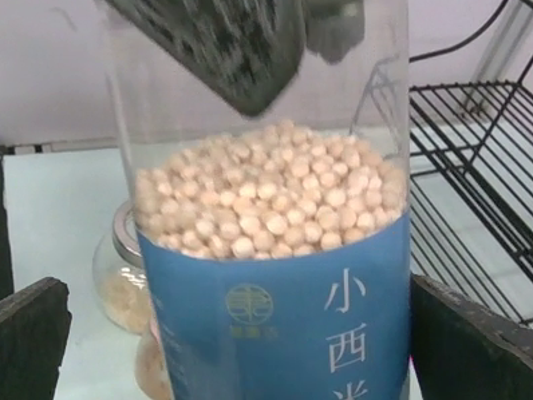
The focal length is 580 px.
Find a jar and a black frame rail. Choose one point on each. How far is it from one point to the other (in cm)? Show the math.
Jar: at (268, 193), depth ≈ 9.6 cm
Black frame rail: at (505, 161), depth ≈ 76.8 cm
Difference across the image ≈ 36.3 cm
Depth difference = 76.8 − 9.6 = 67.2 cm
Distance = √(difference across the image² + depth difference²) = √(36.3² + 67.2²) = 76.4 cm
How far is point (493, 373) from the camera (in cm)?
9.8
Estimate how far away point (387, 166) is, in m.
0.104
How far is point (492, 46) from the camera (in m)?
0.826
